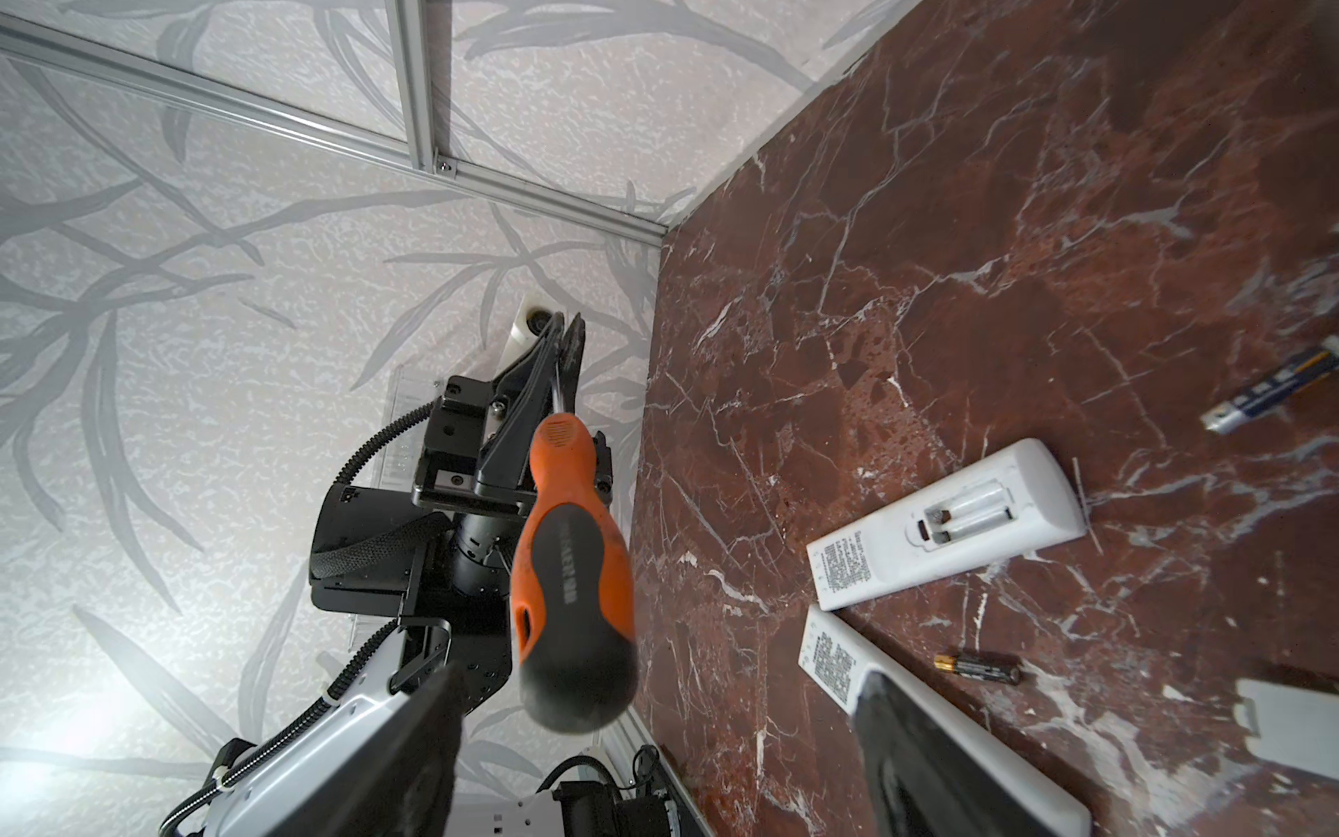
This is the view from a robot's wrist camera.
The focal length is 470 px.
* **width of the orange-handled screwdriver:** 0.03 meters
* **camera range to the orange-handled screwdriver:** 0.11 meters
